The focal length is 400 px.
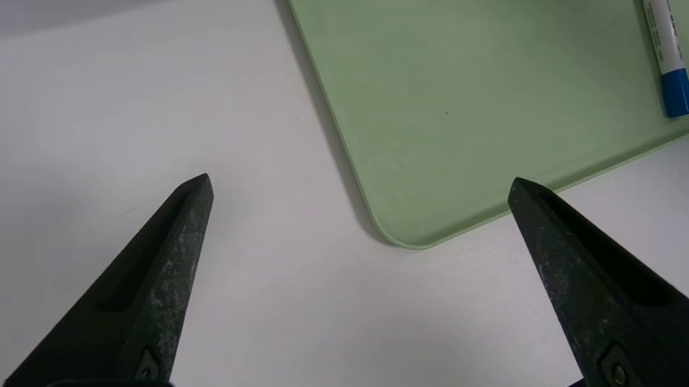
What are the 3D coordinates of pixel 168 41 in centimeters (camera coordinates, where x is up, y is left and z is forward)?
(10.3, 12.0, 26.8)

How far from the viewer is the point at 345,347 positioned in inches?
10.57

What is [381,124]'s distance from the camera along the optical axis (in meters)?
0.29

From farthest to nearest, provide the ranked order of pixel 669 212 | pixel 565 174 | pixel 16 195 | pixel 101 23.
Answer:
1. pixel 669 212
2. pixel 565 174
3. pixel 101 23
4. pixel 16 195

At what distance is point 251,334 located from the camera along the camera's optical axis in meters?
0.26

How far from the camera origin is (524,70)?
327 mm

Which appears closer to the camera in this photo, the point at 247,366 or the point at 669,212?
the point at 247,366

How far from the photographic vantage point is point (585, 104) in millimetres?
336

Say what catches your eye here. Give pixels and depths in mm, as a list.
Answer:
- tray [428, 101]: 304 mm

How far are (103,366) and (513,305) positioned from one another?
0.970ft

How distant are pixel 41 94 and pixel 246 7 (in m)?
0.15

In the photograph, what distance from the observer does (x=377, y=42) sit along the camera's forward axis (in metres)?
0.30

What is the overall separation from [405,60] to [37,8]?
25.1 cm

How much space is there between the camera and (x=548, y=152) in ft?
1.06

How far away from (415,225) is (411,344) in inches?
3.28

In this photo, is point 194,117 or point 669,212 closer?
point 194,117

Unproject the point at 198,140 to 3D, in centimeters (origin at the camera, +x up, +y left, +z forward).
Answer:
(3.5, 9.8, 26.4)

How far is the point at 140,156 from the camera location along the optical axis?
254 millimetres
